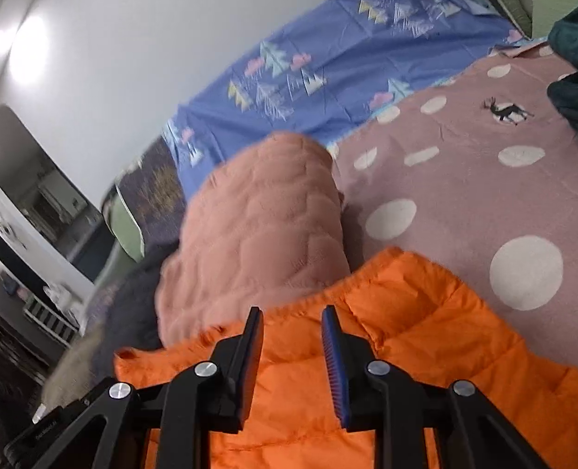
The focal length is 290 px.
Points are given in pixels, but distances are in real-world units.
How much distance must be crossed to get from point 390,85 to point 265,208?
2.555 ft

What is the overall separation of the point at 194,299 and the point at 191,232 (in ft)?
0.271

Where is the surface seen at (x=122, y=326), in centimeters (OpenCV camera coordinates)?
(-24.6, 13.3, 35.3)

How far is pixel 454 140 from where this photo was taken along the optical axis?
385 millimetres

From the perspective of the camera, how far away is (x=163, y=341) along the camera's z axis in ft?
0.841

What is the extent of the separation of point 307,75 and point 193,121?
1.649 ft

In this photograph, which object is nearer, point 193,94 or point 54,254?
point 193,94

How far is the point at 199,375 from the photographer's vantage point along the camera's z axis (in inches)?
2.79

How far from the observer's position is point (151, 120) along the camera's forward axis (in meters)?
1.245

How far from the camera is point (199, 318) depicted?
9.30 inches

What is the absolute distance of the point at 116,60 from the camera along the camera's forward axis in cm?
105.9

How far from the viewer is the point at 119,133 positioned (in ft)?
4.331

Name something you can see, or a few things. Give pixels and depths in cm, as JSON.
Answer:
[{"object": "blue patterned sheet", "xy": [320, 66], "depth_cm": 85.7}, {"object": "pink dotted bedspread", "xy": [483, 182], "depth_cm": 25.7}]

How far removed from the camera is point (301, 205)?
266 millimetres

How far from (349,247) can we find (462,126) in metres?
0.310

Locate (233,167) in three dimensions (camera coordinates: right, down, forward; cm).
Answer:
(-6.7, -8.2, 33.7)

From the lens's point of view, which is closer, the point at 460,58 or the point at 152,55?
the point at 460,58

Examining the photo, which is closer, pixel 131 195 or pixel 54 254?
pixel 131 195
